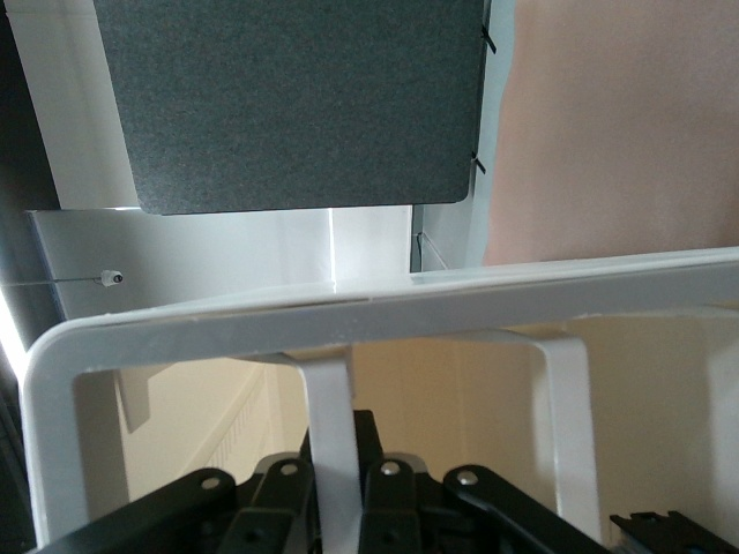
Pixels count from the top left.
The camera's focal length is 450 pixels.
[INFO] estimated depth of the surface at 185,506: 10.1 centimeters.
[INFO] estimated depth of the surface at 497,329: 12.7 centimeters.
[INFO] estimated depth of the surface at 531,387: 13.6 centimeters.
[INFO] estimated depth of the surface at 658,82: 29.3 centimeters.
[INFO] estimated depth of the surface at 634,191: 32.0 centimeters.
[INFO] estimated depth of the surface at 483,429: 27.1 centimeters.
